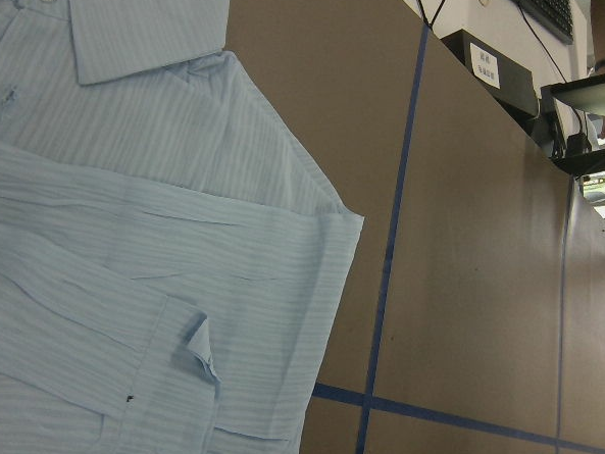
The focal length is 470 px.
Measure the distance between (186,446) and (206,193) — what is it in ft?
0.51

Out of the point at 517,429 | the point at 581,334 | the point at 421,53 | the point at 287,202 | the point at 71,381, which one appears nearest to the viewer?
the point at 71,381

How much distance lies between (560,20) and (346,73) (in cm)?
90.6

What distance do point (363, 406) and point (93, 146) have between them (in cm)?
28.5

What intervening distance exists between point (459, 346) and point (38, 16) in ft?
1.51

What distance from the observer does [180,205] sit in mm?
296

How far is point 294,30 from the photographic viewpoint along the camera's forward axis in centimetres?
38.9

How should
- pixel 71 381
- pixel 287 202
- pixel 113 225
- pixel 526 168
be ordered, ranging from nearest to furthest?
pixel 71 381, pixel 113 225, pixel 287 202, pixel 526 168

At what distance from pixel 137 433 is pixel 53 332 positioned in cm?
7.3

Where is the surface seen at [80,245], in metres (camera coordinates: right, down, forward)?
(-0.120, 0.010, 0.254)

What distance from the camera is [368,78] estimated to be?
449 mm

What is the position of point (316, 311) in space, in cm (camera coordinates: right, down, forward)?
(1.1, 6.3, 35.3)

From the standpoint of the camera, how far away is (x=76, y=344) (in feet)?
0.80

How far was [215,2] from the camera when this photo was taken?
323 mm

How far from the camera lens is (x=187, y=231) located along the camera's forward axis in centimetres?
29.8

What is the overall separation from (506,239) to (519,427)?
229mm

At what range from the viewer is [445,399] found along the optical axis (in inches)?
18.53

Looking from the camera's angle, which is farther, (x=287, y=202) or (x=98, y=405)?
(x=287, y=202)

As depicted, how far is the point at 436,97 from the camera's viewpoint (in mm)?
527

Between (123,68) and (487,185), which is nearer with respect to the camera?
(123,68)

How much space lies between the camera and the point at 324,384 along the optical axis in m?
0.36

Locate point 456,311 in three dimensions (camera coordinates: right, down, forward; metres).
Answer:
(0.163, 0.090, 0.503)

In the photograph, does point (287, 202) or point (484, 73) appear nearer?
point (287, 202)
